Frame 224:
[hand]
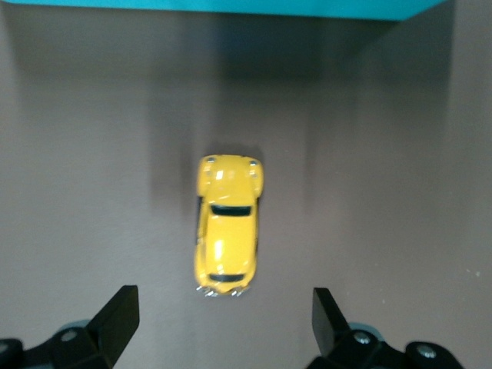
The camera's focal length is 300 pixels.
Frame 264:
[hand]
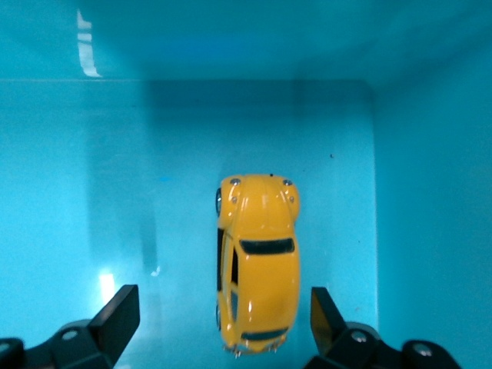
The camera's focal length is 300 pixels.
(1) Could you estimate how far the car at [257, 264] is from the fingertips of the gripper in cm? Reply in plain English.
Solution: That's about 2.3 cm.
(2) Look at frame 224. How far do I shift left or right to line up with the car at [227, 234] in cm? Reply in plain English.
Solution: Should be 0.2 cm to the left.
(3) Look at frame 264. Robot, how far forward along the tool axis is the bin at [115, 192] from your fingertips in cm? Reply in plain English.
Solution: 4.0 cm from the fingertips.
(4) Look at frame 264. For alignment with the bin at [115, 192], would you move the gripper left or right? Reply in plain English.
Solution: Left, that's it.
